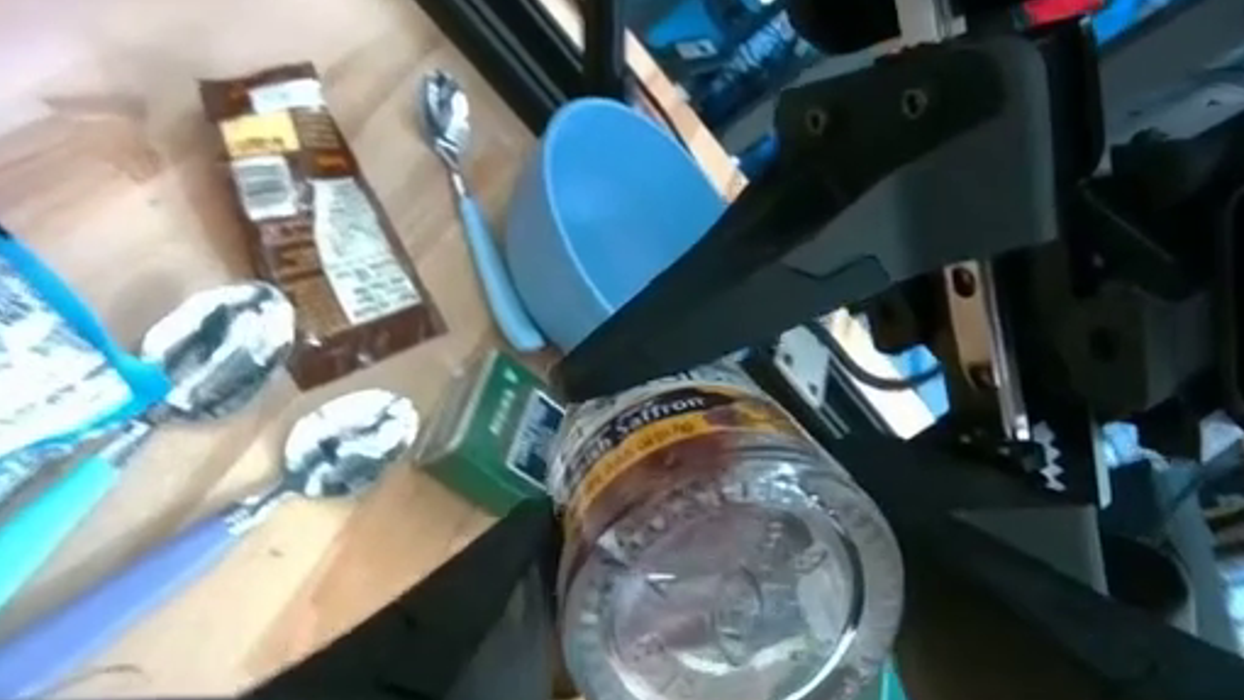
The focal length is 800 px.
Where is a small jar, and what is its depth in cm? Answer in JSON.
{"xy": [730, 557], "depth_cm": 9.0}
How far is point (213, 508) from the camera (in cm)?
26.6
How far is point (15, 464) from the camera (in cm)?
21.4
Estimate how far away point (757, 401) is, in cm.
11.2
